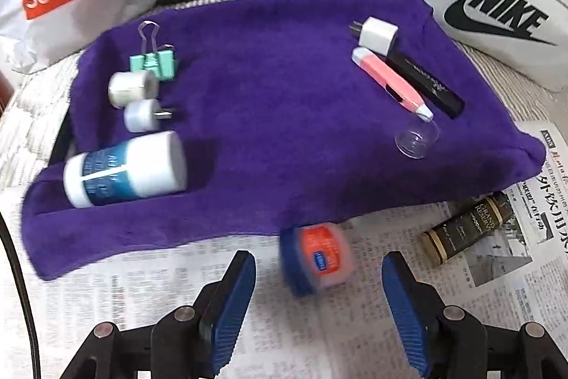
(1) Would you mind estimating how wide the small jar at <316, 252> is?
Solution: 35 millimetres.
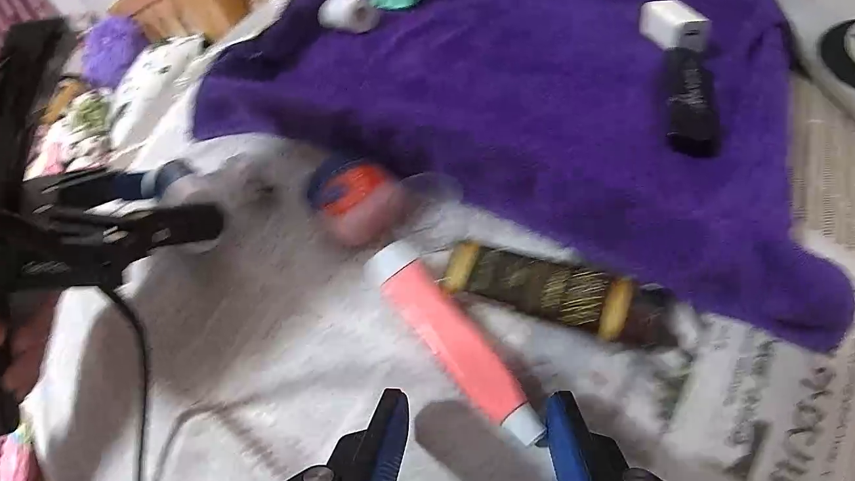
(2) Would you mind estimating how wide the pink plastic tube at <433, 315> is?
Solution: 16 millimetres.
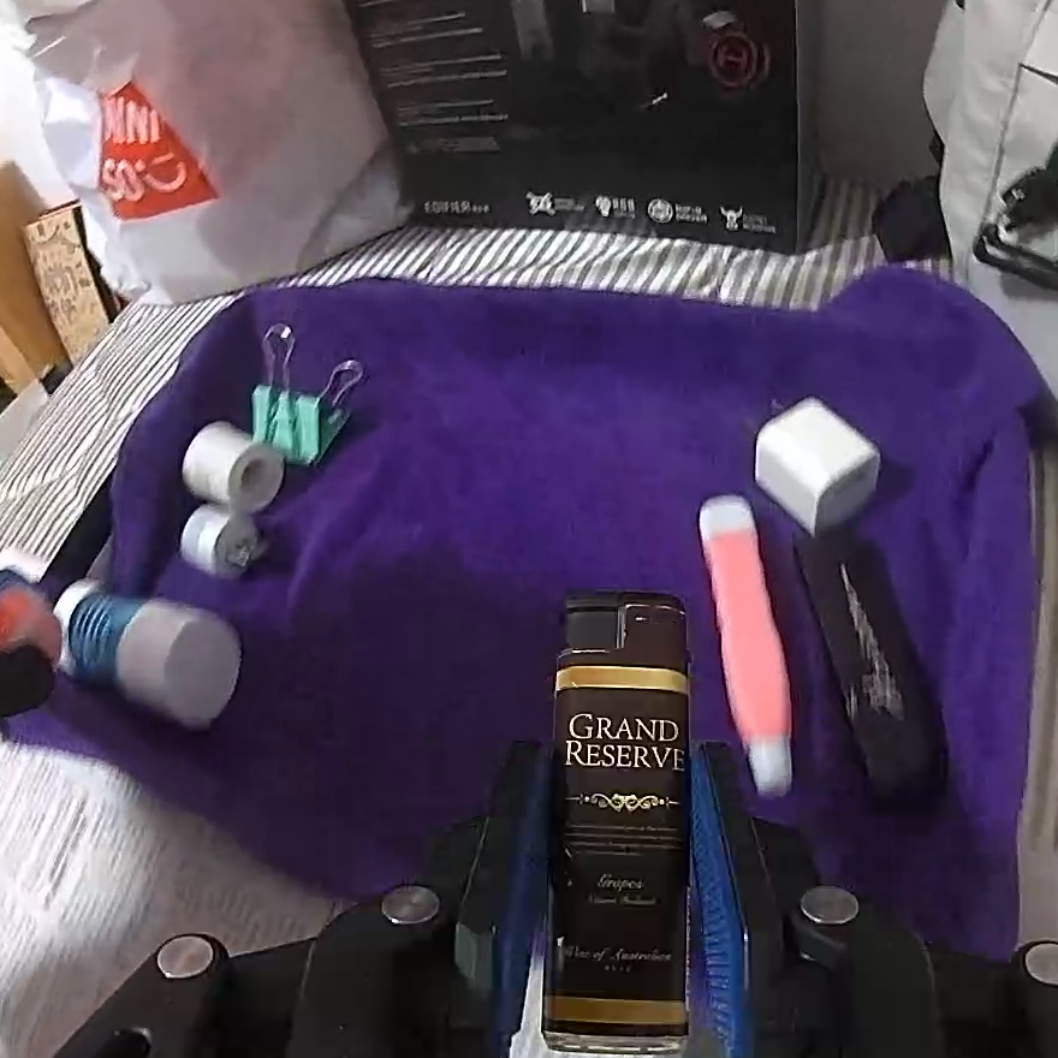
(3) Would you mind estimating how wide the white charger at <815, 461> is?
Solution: 40 millimetres.
